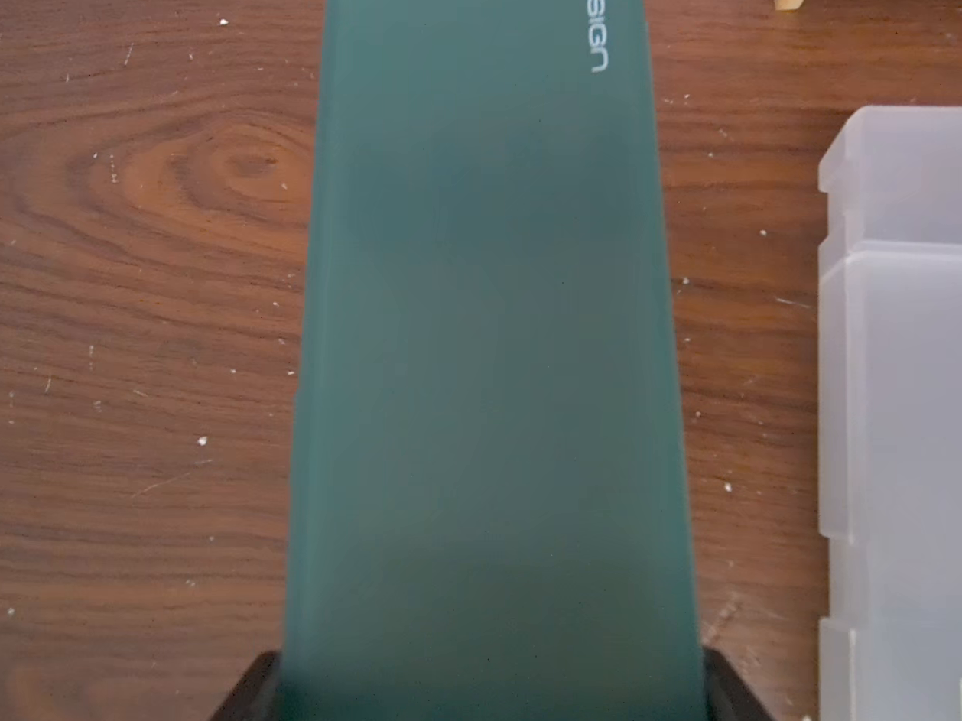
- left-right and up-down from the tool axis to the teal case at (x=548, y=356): right: 1 cm / up: 5 cm
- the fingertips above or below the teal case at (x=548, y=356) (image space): below
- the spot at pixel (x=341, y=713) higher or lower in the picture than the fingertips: lower
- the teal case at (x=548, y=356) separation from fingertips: 5 cm
